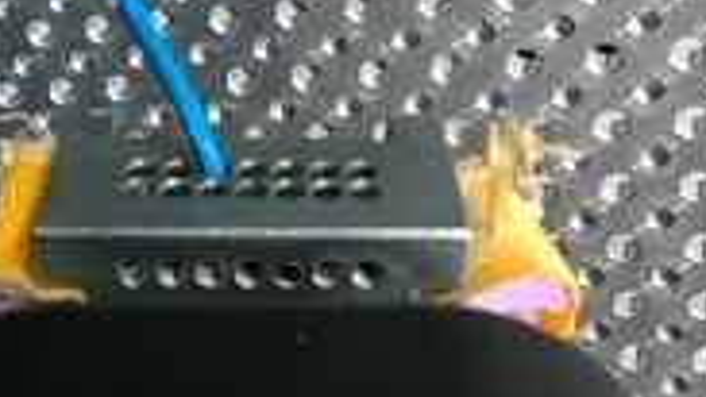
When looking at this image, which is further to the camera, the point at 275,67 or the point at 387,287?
the point at 275,67

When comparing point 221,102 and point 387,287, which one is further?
point 221,102

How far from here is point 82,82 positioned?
34.9cm

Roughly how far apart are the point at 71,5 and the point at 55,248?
236mm

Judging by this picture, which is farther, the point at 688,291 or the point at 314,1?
the point at 688,291

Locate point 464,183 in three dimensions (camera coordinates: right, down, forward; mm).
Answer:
(12, -2, 130)

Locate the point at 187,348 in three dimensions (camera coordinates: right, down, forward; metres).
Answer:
(-0.012, 0.011, 0.083)

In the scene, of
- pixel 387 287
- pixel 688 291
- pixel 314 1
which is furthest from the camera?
pixel 688 291

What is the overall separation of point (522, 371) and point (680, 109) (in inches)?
9.39

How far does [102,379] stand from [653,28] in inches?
9.47

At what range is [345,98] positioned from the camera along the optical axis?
1.086ft

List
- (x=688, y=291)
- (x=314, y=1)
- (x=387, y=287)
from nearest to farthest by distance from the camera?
(x=387, y=287) < (x=314, y=1) < (x=688, y=291)

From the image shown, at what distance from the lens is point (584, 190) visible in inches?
12.95

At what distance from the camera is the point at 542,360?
84mm

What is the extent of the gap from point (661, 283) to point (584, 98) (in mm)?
64

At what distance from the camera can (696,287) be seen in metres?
0.340

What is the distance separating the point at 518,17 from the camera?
0.302m

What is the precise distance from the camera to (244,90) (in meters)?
0.337

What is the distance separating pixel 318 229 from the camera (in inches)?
4.50

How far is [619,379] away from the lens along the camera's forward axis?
14.38 inches

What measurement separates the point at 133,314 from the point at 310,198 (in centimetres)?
3.6

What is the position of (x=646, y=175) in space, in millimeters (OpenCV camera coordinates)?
(79, -7, 322)
